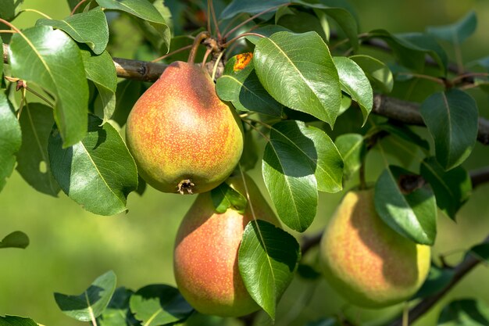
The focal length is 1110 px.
### What's the depth of the ripe pear located at (215, 253) in this frame?
a. 58.8 inches b. 6.5 inches c. 28.2 inches d. 13.6 inches
c. 28.2 inches

### Estimate depth: the green leaf located at (54, 76).
a. 46.3 inches b. 23.6 inches
b. 23.6 inches

### The pear stem located at (196, 45) — depth?
a. 62.0 inches b. 135.6 inches c. 28.4 inches d. 296.7 inches
c. 28.4 inches

### Based on this photo, what's the distance between the ripe pear located at (215, 253) and the pear stem located at (196, 45)?
a. 10.9 inches b. 5.3 inches
b. 5.3 inches

### What's the camera's distance to the spot at pixel (102, 145)?
a. 26.2 inches b. 15.1 inches
a. 26.2 inches

